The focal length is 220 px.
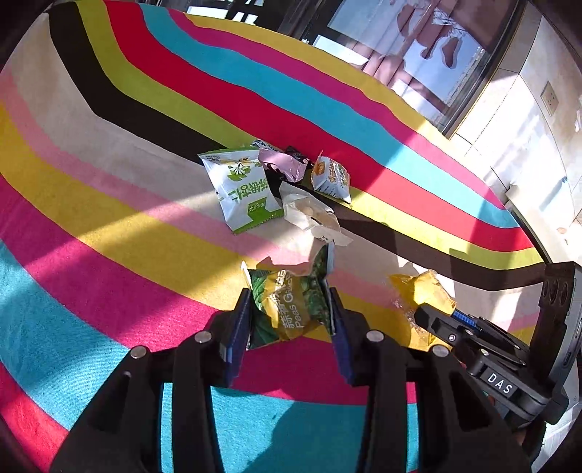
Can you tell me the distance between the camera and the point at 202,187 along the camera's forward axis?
0.591 ft

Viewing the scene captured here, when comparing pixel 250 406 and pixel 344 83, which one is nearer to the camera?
pixel 250 406

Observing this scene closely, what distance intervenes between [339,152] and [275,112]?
10.7cm

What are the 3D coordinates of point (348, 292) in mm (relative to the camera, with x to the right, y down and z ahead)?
(47, 43, 174)

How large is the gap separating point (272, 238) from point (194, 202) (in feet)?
0.229

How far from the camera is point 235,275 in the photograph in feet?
0.460

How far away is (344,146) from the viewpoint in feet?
0.989

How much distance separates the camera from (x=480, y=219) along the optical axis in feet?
1.109

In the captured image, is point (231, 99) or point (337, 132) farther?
point (337, 132)

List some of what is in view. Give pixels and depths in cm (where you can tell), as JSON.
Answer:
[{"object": "orange-white packet", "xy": [331, 179], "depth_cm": 24.4}, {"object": "socket", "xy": [549, 102]}, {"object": "clear packet", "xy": [309, 215]}, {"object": "white-green packet", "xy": [244, 189], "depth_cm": 16.9}, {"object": "pink wrapper", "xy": [280, 163], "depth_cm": 20.7}]

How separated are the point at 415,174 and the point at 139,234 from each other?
39.1 centimetres

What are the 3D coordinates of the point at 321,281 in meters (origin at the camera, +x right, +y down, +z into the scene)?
(0.015, 0.021, 0.108)

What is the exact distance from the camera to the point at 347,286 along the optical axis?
178 mm

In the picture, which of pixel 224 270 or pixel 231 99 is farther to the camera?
pixel 231 99

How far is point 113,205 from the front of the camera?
127 mm

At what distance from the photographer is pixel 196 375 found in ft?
0.185

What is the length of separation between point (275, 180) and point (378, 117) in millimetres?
231

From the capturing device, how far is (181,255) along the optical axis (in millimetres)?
131
